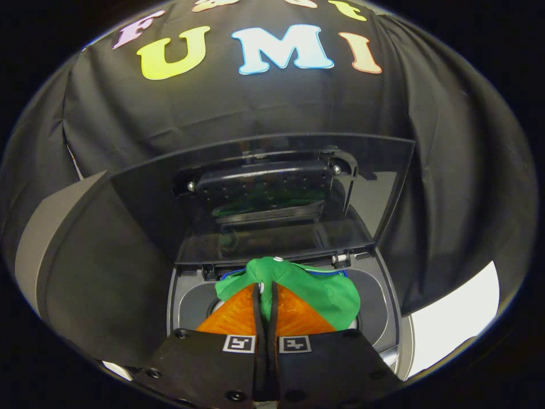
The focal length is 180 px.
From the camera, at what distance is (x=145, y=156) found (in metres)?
0.627

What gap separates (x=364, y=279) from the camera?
0.865ft

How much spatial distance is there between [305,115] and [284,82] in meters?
0.179

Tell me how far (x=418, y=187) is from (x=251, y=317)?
2.888 ft

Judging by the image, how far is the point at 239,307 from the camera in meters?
0.098

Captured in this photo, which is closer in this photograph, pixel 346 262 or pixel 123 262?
pixel 123 262

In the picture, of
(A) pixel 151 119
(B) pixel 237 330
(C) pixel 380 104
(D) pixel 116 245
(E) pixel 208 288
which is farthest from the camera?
(C) pixel 380 104

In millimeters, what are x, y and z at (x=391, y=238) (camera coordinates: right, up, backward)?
(706, -228, -896)

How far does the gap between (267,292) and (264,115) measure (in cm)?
67.4

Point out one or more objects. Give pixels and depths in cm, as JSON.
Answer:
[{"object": "washing machine", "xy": [384, 318], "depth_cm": 19.6}]

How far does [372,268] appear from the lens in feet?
0.901

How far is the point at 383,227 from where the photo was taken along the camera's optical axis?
0.853ft

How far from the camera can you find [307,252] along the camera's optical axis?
0.924 ft

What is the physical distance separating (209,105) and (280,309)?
72.4 centimetres

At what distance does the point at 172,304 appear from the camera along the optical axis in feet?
0.851

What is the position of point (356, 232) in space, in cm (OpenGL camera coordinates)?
(13.3, -4.9, -26.3)

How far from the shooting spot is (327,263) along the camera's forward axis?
11.59 inches

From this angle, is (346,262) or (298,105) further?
(298,105)
